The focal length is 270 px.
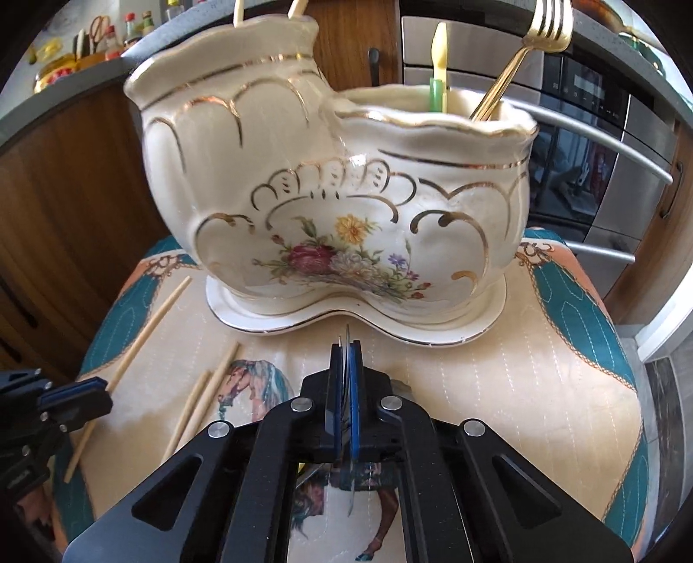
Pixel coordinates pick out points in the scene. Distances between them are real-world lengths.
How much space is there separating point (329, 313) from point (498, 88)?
14.1cm

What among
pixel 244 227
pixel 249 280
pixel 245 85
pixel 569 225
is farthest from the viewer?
pixel 569 225

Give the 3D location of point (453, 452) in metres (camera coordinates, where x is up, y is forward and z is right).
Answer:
(-0.049, 0.063, 0.032)

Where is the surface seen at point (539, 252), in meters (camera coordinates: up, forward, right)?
(0.028, 0.181, 0.161)

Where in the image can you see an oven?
(606, 143)

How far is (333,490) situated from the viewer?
0.314 ft

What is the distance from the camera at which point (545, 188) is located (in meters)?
1.197

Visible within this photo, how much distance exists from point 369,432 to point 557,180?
1.790 m

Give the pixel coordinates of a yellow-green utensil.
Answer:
(438, 60)

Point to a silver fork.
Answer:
(346, 338)

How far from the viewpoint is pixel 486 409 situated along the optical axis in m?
0.113

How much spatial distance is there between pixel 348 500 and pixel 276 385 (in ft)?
0.235

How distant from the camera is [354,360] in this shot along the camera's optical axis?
106 mm

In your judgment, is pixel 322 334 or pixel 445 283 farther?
pixel 322 334

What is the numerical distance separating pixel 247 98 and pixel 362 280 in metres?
0.082

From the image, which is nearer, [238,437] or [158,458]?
[238,437]

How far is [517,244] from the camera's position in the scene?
94 mm

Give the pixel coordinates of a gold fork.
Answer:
[519,52]

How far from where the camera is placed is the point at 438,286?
9.4cm

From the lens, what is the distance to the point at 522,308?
0.488 ft

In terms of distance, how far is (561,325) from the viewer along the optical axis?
0.443ft

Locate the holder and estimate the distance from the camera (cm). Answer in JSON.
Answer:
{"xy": [338, 186], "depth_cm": 8.3}
